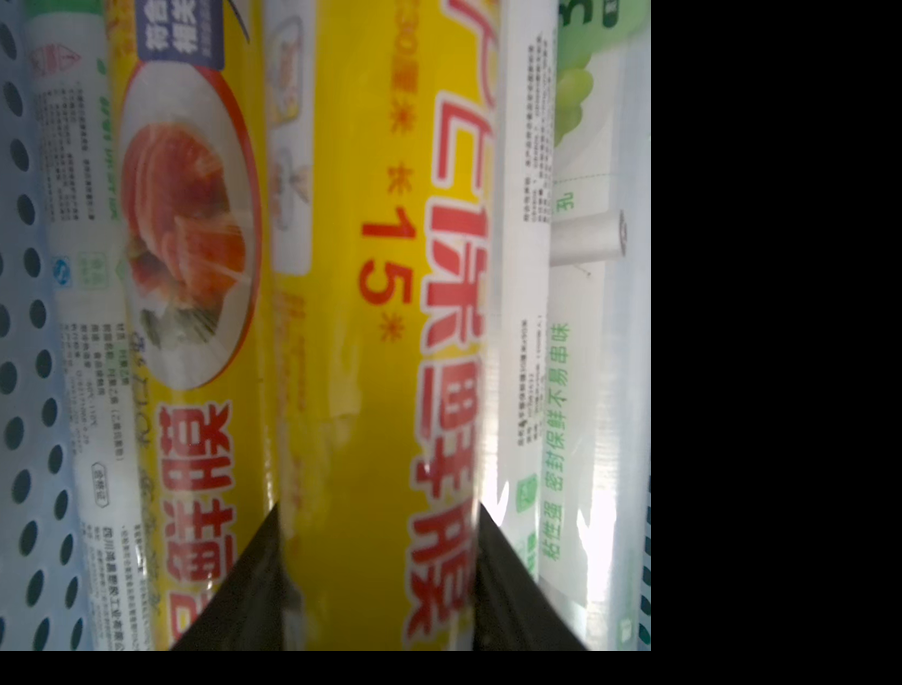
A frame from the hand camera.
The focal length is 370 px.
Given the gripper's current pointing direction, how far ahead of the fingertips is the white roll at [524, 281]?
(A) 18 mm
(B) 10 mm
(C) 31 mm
C
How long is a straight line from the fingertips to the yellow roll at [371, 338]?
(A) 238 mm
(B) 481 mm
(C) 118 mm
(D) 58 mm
D
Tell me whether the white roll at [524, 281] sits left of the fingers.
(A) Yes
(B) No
B
